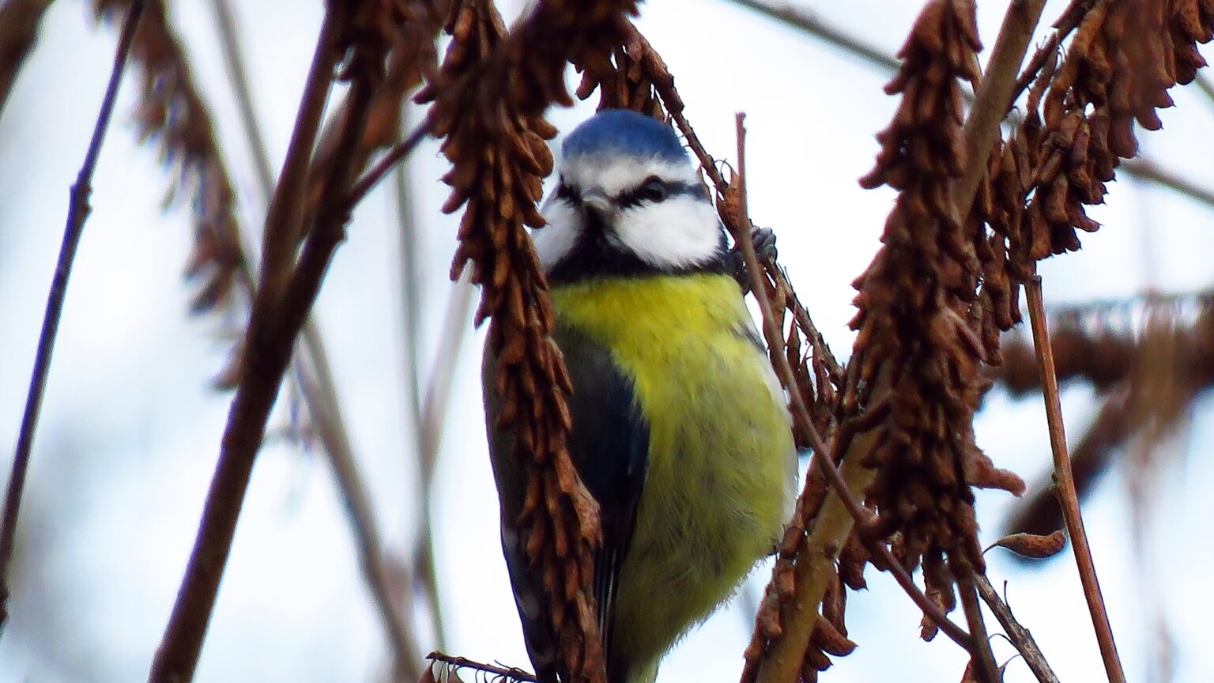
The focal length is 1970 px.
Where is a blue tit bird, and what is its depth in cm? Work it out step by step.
Pixel: (648, 398)
Edges: (634, 115), (654, 680)
Size in pixels = √((654 − 634)² + (680 − 115)²) = 565 px
True size ≈ 8.2 cm
Distance = focal length × true size / size in pixels = 1970 × 8.2 / 565 = 28.6 cm
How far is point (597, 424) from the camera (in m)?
0.284
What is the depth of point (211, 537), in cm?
15.6
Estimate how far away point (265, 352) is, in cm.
15.7
